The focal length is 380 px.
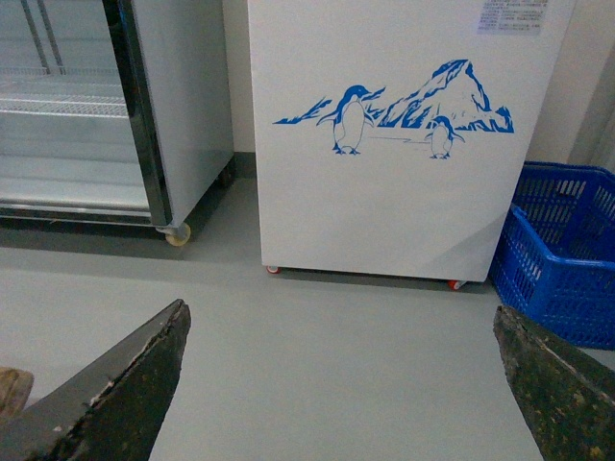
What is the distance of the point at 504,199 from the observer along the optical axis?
734 millimetres

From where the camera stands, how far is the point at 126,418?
7.2 cm

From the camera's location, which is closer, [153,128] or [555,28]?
[555,28]

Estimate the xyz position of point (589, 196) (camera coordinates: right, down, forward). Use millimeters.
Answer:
(679, -95, 914)

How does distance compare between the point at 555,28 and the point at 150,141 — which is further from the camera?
the point at 150,141

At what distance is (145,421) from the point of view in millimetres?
79

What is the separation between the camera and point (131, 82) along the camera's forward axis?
2.316ft

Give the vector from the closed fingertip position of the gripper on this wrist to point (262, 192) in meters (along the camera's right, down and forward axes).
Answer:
(-0.101, -0.111, 0.691)

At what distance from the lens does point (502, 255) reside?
80.6 cm

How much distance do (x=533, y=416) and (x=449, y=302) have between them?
794mm

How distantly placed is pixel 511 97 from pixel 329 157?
1.070 ft

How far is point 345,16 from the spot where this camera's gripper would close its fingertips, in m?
0.63

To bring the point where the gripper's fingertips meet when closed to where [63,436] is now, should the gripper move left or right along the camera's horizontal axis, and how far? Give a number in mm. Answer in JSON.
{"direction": "left", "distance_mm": 46}

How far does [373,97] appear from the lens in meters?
0.67

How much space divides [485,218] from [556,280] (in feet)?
0.56

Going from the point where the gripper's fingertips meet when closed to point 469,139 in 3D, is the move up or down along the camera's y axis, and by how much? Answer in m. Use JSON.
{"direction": "up", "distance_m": 0.194}

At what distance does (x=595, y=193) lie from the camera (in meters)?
0.91

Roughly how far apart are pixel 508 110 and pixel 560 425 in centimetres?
69.0

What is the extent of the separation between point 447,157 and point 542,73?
0.630 ft

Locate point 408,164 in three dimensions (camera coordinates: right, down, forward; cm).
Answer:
(19.1, -13.4, 72.1)

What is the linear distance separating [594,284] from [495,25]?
0.47 metres

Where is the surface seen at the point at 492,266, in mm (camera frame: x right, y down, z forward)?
(412, 68, 850)

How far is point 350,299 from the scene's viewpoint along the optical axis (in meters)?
0.83

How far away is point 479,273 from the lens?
82.7cm
